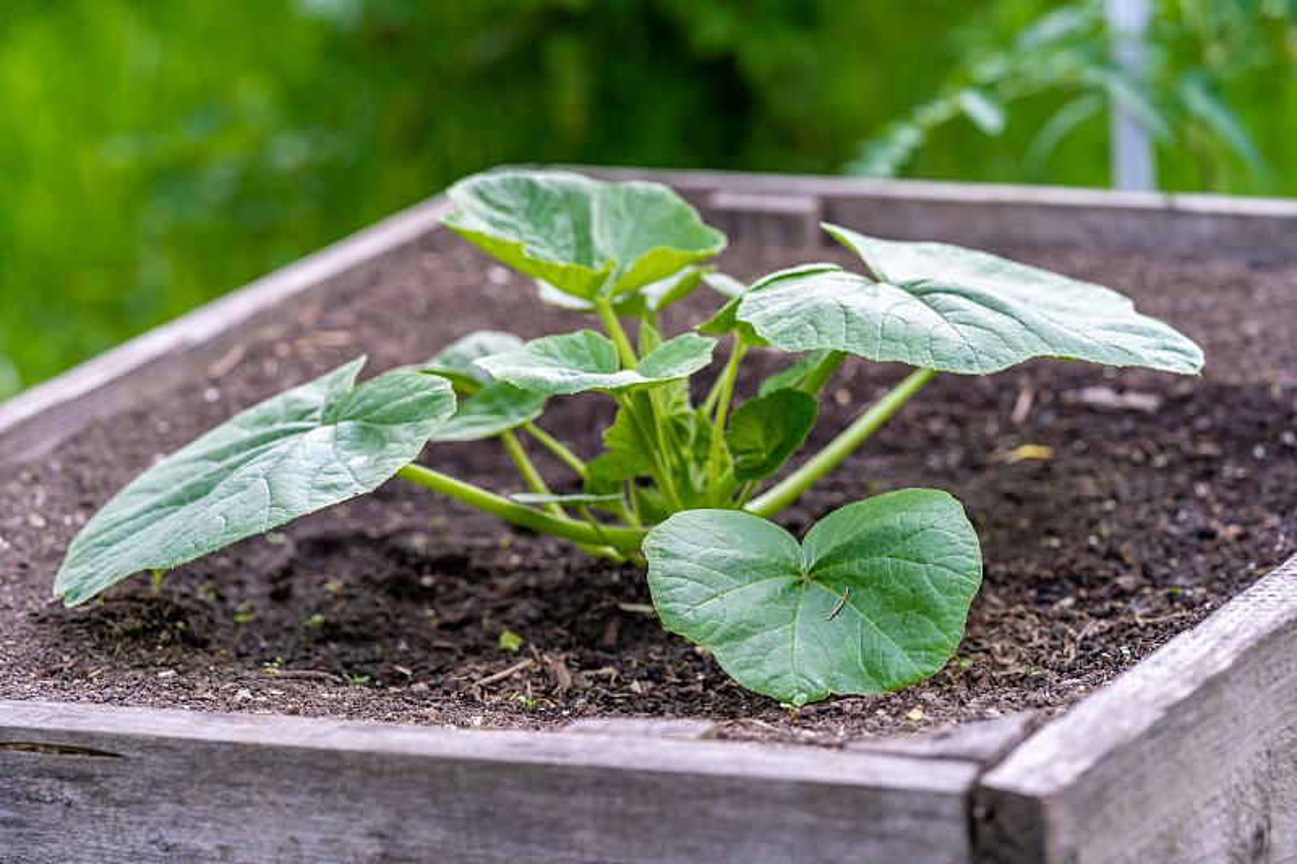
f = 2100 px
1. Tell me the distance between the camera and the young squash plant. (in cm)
113.8 centimeters
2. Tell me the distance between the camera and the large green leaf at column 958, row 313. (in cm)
103.8 centimeters
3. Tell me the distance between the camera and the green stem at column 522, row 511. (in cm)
114.3 centimeters
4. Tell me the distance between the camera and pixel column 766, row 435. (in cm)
111.3 centimeters
